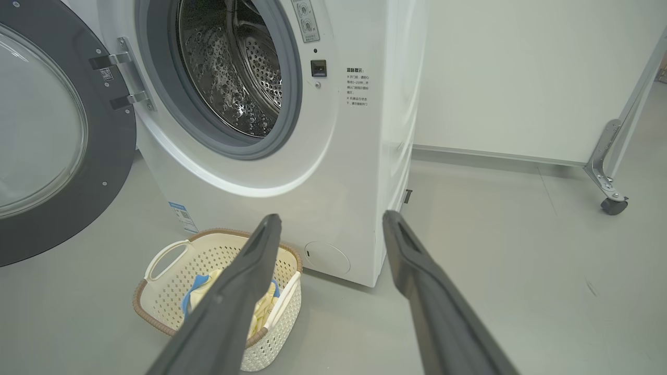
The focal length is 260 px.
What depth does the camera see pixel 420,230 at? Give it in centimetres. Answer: Somewhere near 73.9cm.
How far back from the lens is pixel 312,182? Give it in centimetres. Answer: Roughly 45.1cm from the viewpoint.
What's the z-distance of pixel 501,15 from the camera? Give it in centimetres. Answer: The camera is 71.6cm from pixel 501,15.
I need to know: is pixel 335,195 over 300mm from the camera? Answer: Yes.
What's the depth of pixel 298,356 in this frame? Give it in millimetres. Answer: Around 486mm.
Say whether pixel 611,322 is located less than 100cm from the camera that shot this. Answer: Yes.
